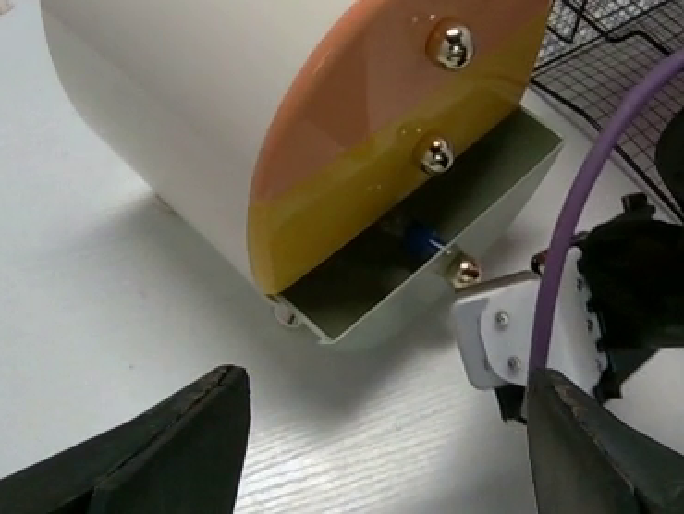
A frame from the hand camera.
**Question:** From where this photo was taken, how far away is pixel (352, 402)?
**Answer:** About 46.1 cm from the camera.

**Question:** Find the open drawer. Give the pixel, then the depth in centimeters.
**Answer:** (390, 287), 40.2 cm

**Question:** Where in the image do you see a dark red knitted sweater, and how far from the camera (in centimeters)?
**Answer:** This photo doesn't show any dark red knitted sweater.

